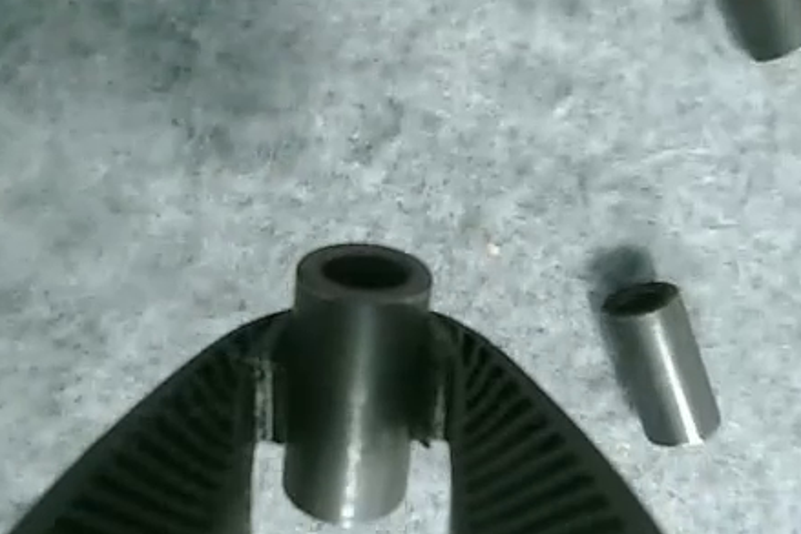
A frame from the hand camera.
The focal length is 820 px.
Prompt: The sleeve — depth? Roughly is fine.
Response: Its depth is about 11cm.

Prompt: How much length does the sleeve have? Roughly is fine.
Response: 4cm or so.

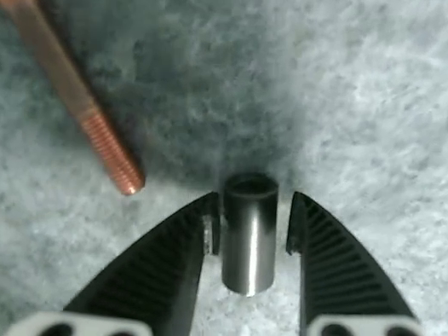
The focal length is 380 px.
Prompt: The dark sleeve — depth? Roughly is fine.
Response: Its depth is about 11cm.

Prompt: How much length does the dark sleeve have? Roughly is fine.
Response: 4cm or so.

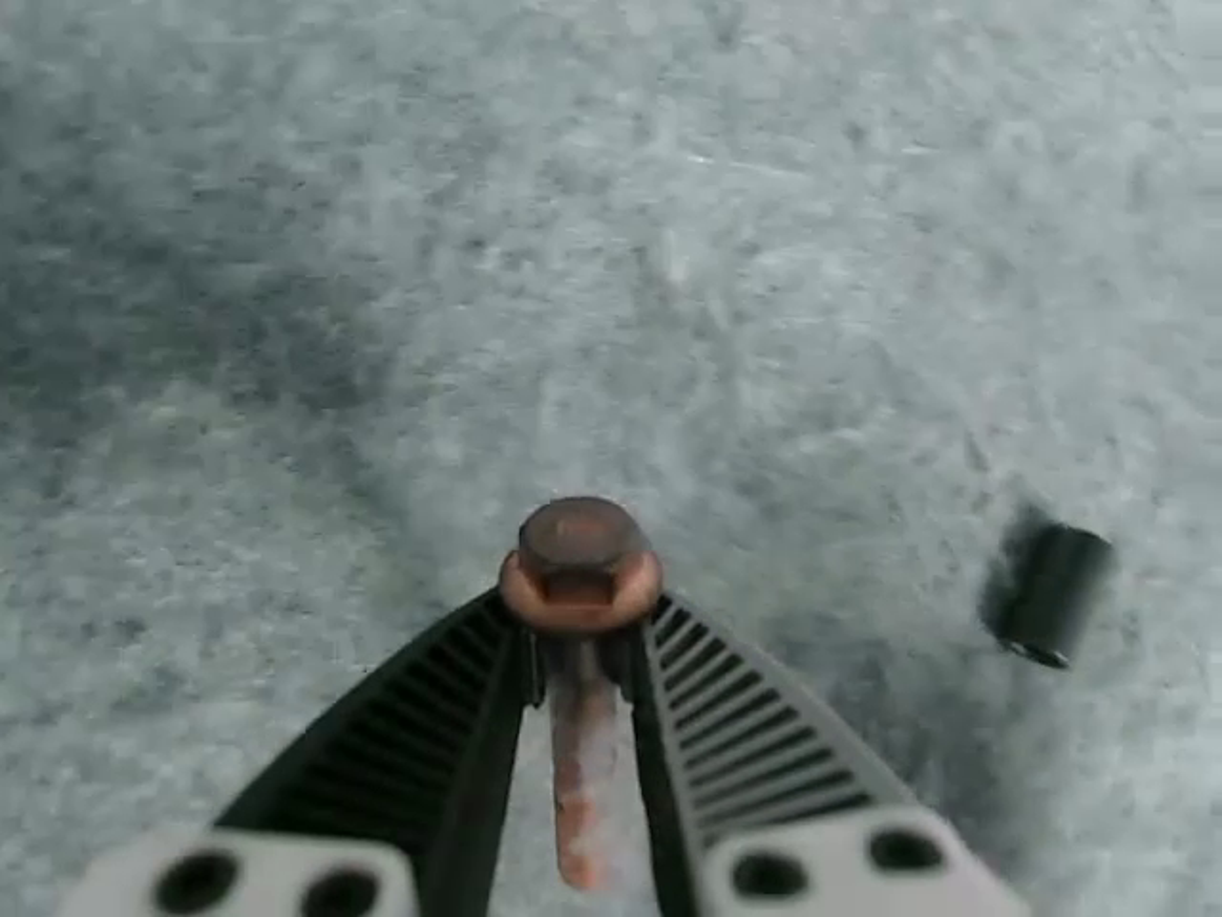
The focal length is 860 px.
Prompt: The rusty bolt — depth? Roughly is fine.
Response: Its depth is about 11cm.

